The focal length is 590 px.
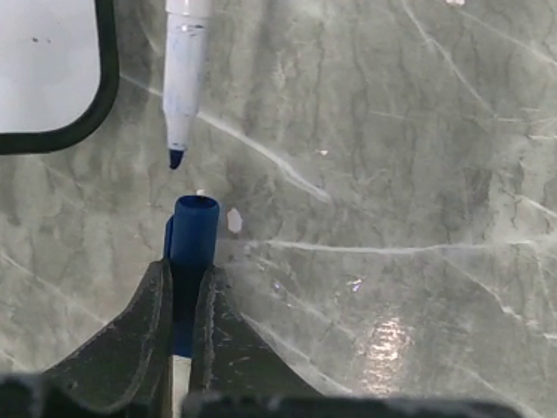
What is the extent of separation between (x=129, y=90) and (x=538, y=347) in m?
0.162

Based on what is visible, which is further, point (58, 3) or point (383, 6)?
point (383, 6)

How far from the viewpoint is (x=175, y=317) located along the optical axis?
107mm

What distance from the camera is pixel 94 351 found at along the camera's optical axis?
0.089 metres

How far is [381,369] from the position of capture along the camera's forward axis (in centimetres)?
19.9

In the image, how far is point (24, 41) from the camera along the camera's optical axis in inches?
6.29

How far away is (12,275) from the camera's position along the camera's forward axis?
19.6cm

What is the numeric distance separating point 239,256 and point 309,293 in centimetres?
2.7

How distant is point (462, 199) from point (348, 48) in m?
0.063

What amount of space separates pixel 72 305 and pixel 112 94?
75 millimetres

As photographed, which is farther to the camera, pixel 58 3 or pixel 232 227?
pixel 232 227

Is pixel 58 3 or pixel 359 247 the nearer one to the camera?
pixel 58 3

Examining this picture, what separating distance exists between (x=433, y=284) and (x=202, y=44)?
12.1 cm

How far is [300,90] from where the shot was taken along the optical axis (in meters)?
0.201

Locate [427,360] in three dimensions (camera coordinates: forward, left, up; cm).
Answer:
(20.0, -4.9, -5.0)

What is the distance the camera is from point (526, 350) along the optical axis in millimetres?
201

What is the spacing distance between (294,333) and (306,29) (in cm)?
10.4

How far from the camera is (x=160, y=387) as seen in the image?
81 mm

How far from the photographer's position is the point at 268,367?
3.39 inches

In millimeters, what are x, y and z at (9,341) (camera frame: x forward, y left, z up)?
(196, 94, -46)

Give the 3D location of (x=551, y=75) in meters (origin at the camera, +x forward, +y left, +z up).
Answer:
(0.204, -0.090, 0.045)
